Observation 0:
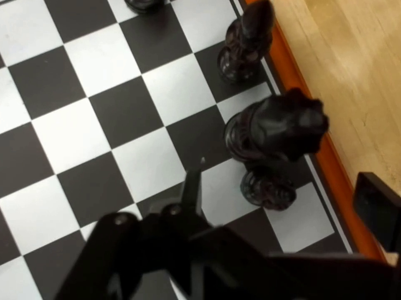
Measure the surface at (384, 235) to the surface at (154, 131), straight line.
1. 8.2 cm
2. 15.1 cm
2
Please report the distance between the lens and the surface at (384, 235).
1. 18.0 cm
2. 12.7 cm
2
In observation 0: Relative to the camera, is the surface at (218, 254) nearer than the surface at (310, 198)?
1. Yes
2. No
1
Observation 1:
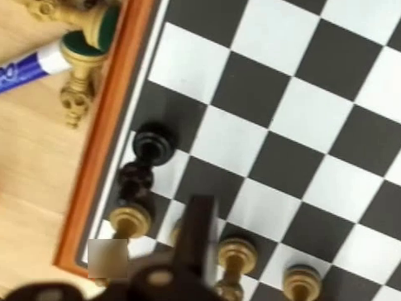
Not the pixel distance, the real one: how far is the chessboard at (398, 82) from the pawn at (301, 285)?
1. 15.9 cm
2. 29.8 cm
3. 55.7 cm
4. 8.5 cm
1
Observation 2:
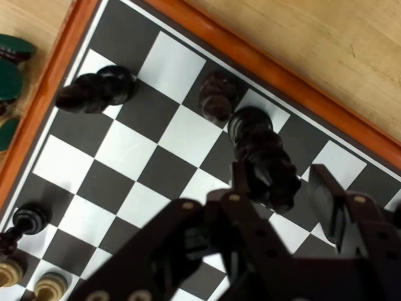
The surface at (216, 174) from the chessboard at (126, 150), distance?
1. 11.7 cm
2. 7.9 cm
2
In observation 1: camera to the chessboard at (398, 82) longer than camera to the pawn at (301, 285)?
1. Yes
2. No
2
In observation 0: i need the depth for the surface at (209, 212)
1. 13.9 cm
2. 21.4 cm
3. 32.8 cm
2
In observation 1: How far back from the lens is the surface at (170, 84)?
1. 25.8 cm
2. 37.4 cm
2
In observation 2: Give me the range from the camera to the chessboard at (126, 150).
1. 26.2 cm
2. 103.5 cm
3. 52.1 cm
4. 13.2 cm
1
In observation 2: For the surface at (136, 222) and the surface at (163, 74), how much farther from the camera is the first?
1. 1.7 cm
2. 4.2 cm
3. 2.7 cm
2
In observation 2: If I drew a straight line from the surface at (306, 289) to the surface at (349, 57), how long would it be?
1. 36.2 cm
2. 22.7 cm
2
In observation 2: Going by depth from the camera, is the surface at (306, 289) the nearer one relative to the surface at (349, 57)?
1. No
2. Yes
2
